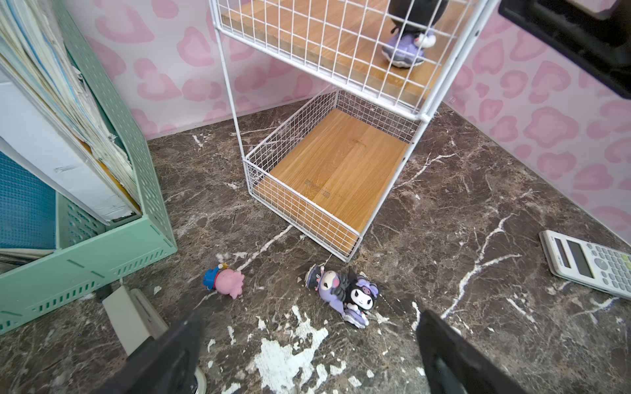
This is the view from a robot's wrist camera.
I need to move sideways to line up with the pink tiny toy at (222, 279), and the move is 11.1cm left.
The pink tiny toy at (222, 279) lies ahead of the gripper tips, along the gripper axis, by 14.5cm.
